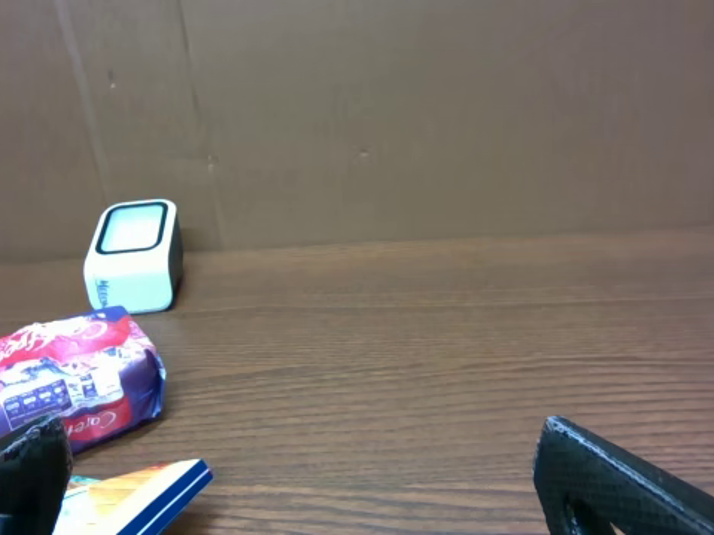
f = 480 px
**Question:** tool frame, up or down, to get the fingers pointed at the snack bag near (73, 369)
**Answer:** Move the gripper down.

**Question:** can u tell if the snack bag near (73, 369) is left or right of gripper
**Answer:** Left, judging by the image.

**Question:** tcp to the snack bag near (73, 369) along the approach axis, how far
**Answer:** Approximately 7.6 in.

